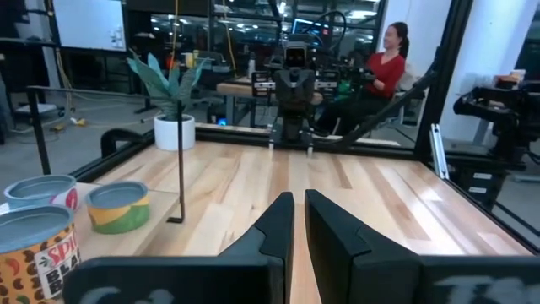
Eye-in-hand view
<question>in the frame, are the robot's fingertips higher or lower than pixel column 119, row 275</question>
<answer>higher</answer>
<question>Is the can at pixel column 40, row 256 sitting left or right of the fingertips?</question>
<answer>left</answer>
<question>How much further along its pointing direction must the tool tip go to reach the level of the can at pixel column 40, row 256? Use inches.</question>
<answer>2.8</answer>
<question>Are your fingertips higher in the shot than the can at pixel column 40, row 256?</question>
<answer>yes</answer>
